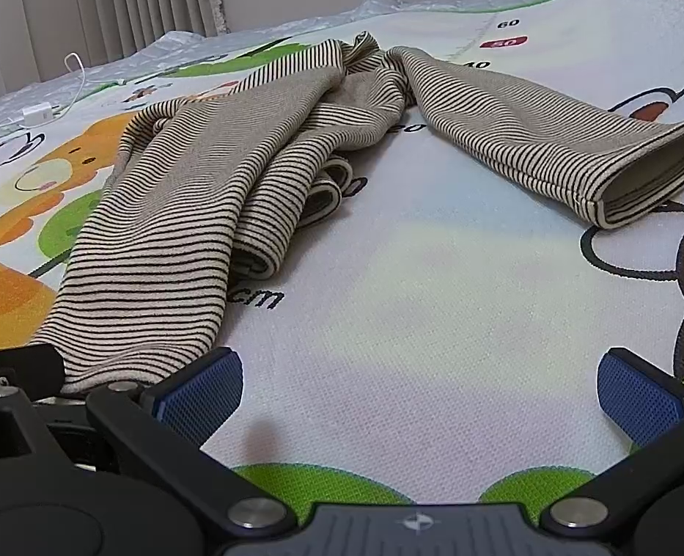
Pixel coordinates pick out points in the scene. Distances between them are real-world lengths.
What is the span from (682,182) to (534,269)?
8.8 centimetres

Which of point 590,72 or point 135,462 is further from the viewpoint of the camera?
point 590,72

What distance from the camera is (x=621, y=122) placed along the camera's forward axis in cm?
25.6

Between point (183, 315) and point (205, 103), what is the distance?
0.241 meters

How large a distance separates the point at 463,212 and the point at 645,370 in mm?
159

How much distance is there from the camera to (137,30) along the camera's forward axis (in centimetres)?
219.3

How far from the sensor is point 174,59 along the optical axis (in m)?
1.065

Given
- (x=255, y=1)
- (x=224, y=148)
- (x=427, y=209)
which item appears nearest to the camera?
(x=427, y=209)

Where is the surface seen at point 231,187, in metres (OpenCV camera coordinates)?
(-0.049, -0.039, 0.235)

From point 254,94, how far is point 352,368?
0.271 metres

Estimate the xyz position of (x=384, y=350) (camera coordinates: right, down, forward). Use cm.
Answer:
(1.4, 2.5, 18.5)

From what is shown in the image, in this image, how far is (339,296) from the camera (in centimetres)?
21.5

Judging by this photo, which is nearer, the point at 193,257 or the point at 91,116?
the point at 193,257

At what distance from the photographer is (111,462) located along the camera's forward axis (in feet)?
0.280

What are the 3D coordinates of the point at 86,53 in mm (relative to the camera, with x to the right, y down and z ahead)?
(-1230, -999, 2204)

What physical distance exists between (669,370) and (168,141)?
310 millimetres

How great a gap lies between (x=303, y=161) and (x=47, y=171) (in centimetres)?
35.4

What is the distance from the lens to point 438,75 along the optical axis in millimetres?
355

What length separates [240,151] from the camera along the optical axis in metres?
0.278

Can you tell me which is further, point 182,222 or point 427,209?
point 427,209

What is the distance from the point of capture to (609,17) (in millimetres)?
453

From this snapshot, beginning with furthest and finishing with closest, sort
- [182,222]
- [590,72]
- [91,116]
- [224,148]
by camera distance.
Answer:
1. [91,116]
2. [590,72]
3. [224,148]
4. [182,222]

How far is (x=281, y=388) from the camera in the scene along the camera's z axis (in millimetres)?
177
